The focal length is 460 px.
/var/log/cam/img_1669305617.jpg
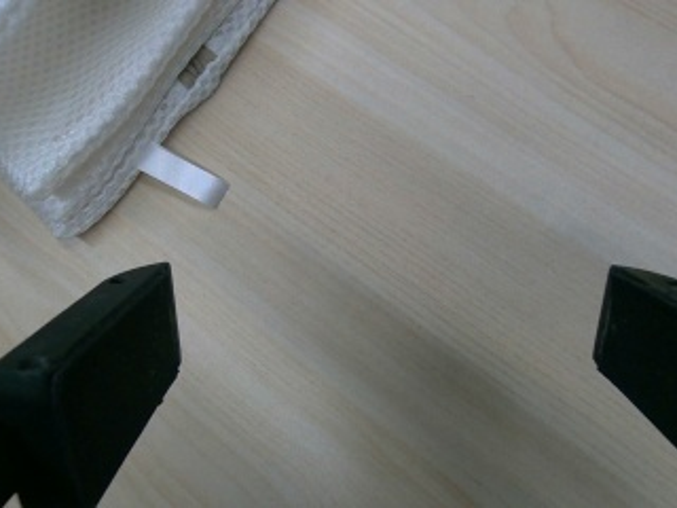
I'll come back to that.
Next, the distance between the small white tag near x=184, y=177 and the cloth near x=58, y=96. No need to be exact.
0.04 m
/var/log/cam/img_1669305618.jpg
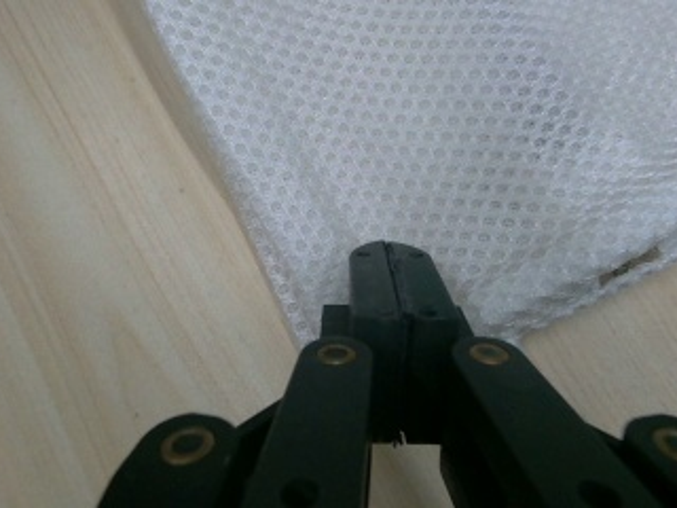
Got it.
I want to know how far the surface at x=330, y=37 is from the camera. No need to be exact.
0.11 m
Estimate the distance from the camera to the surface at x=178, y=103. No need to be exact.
0.13 m
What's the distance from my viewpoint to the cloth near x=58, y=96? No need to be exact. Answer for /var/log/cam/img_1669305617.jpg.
0.14 m
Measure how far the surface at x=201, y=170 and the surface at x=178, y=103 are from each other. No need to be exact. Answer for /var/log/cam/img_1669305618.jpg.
0.02 m
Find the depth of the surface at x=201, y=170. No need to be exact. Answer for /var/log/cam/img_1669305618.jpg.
0.12 m
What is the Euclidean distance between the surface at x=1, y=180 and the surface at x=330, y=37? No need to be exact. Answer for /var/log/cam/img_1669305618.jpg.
0.10 m
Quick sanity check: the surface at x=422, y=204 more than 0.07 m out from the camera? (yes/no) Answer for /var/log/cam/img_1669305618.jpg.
Yes
